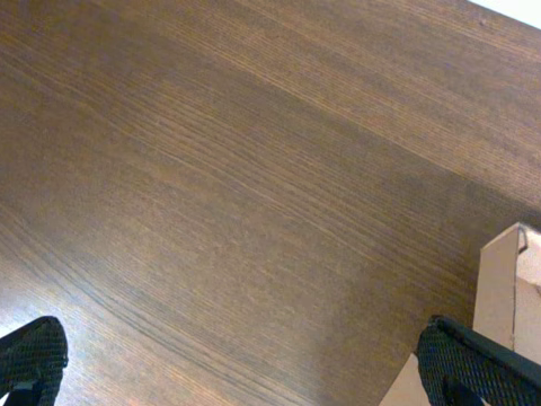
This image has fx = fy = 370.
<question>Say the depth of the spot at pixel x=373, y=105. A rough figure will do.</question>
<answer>Around 35 cm.</answer>
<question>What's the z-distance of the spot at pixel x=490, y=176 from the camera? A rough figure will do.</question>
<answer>Around 34 cm.</answer>
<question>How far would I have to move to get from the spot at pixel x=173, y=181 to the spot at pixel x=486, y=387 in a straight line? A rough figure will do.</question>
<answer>Around 32 cm.</answer>
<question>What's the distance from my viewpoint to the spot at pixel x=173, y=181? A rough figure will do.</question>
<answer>Around 36 cm.</answer>
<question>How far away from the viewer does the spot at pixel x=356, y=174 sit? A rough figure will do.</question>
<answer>Around 35 cm.</answer>
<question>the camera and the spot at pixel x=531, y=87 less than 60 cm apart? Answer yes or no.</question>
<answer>Yes.</answer>
